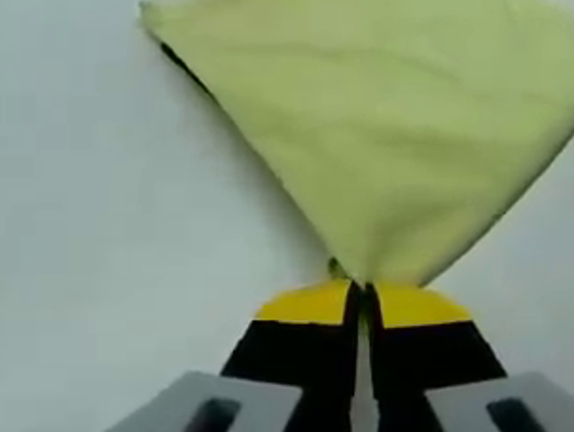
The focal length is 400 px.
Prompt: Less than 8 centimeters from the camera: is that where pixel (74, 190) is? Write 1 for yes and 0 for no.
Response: 0

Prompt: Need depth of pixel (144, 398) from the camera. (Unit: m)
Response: I'd estimate 0.110 meters.

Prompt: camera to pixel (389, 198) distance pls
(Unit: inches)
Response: I'd say 5.9 inches.

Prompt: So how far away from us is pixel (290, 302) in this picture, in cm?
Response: Estimated at 10.8 centimeters.

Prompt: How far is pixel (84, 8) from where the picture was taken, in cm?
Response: Roughly 21.2 centimeters.

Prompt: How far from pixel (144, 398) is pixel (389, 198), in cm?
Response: Looks like 11.4 centimeters.

